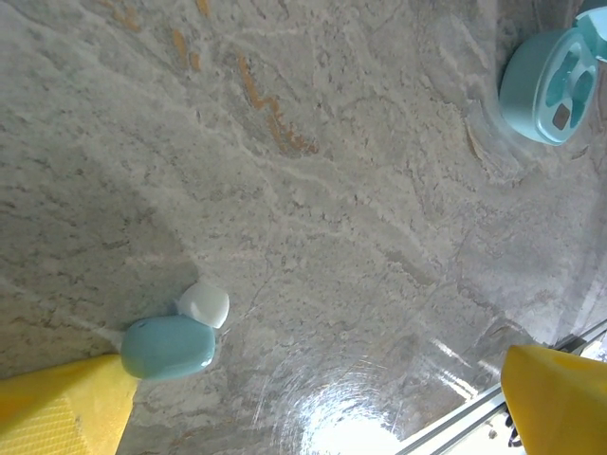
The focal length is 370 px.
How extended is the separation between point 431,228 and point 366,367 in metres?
0.068

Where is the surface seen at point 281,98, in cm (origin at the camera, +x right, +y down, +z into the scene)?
(-0.7, -3.2, 9.2)

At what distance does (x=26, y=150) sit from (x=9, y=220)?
13 mm

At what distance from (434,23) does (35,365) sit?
14.0 cm

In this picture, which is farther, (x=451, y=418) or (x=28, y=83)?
(x=451, y=418)

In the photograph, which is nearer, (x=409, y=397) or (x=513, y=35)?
(x=513, y=35)

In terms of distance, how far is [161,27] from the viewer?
0.070 m

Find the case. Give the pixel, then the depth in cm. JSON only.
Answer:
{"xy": [548, 78], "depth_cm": 13.5}

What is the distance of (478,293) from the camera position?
218 mm

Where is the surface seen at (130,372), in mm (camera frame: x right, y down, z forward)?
(-40, 32, 83)

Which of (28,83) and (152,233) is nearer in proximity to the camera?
(28,83)

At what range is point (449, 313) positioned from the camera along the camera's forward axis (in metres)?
0.202

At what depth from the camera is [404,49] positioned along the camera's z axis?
0.111 metres

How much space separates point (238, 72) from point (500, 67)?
0.115 m

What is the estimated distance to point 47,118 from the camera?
6.5 centimetres

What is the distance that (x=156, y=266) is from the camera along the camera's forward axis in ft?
0.288

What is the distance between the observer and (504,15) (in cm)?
13.5

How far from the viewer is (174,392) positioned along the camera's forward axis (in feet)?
0.345
